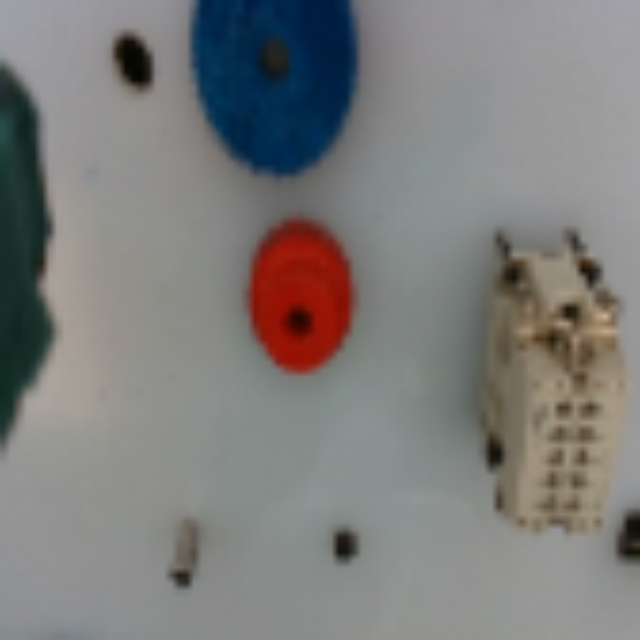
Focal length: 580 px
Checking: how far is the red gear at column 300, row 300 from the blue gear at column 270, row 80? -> 4.3 inches
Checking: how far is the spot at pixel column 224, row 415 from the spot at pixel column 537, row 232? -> 8.2 inches
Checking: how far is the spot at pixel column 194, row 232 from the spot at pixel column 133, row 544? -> 9.2 inches
